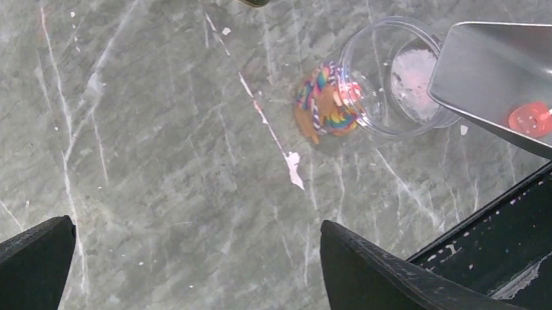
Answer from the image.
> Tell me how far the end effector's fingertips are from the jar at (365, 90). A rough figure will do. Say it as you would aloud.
thirty centimetres
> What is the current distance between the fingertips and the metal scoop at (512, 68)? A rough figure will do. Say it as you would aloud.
twenty-four centimetres
